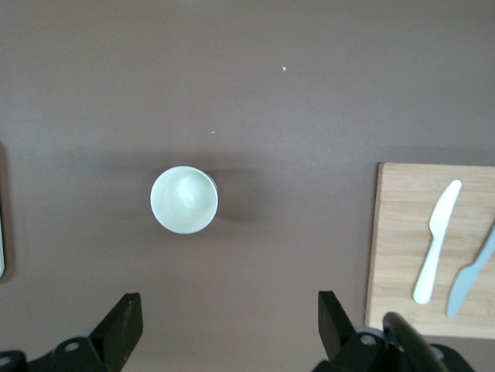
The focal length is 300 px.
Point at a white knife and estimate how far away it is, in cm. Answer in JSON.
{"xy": [441, 216], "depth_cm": 39.5}
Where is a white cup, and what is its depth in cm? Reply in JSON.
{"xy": [178, 186], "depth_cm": 35.5}
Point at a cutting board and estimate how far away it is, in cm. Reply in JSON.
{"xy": [410, 189], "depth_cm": 39.4}
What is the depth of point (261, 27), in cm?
39.0
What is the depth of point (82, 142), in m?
0.412
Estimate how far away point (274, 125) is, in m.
0.404
